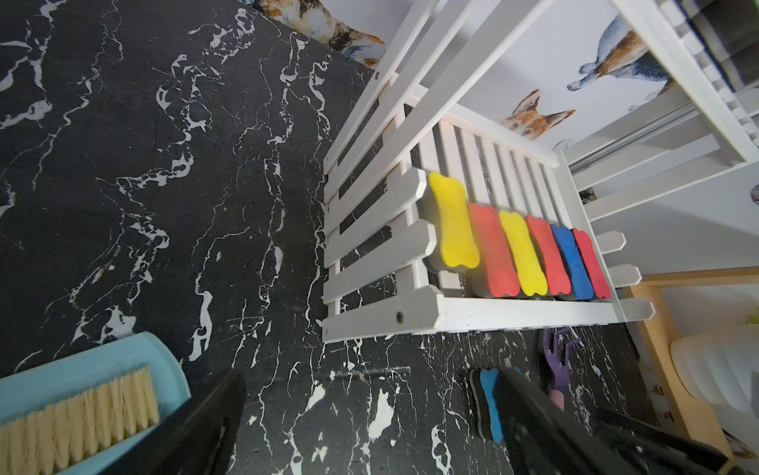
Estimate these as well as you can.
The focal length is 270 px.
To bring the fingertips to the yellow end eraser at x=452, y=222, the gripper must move 0.058 meters right, 0.008 meters up and 0.110 meters forward.
